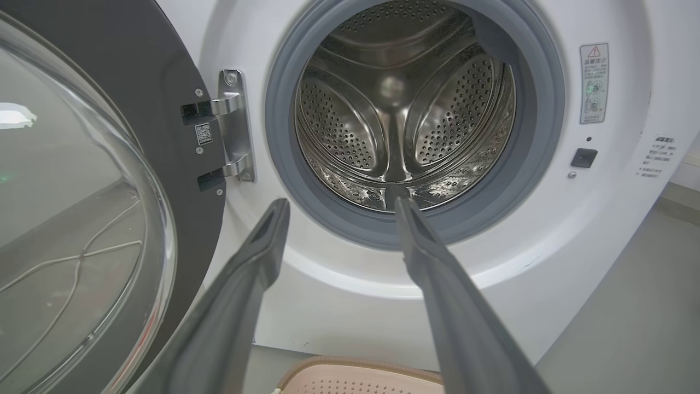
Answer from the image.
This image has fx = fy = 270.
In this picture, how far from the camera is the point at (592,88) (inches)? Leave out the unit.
10.6
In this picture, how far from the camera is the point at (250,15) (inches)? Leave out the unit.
10.9
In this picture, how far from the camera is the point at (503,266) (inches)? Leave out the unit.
15.2
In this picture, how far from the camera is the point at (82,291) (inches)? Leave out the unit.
9.2
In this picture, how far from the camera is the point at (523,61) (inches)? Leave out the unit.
11.1
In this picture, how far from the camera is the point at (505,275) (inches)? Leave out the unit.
15.0
